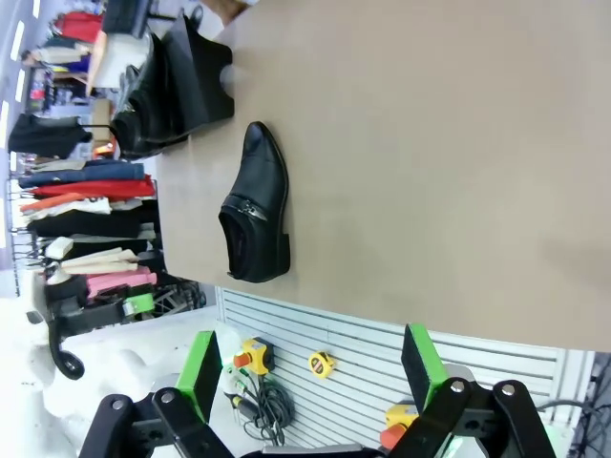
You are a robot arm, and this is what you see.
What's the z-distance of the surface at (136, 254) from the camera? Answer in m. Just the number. 1.838
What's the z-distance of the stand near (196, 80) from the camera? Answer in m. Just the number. 0.618
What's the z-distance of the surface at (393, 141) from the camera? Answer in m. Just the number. 0.412
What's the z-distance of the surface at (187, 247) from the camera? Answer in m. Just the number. 0.918
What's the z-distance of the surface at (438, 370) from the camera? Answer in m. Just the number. 0.104
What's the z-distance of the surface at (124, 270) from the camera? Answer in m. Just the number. 1.779
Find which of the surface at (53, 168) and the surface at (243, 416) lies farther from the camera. surface at (53, 168)
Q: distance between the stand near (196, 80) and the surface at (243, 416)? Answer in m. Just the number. 1.016
